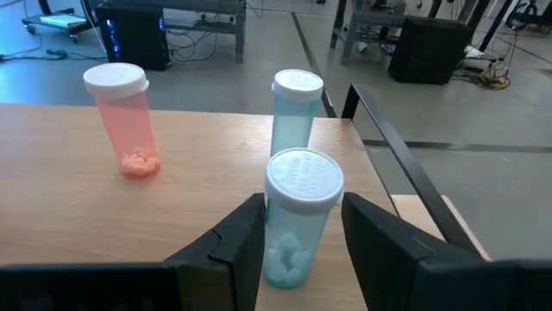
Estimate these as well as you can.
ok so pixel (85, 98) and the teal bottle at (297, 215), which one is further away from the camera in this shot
pixel (85, 98)

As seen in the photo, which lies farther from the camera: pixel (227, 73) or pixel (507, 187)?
pixel (227, 73)

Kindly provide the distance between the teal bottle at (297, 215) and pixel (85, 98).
2.54m

